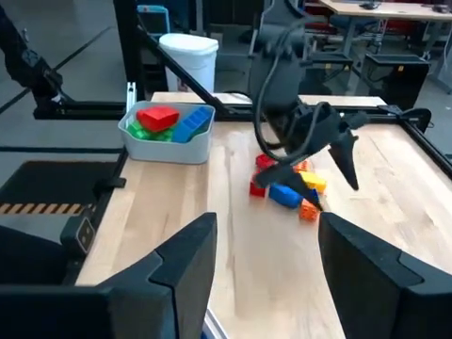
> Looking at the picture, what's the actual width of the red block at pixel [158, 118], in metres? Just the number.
0.09
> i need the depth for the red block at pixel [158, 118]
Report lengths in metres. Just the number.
0.66
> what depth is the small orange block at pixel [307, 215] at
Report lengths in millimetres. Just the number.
549
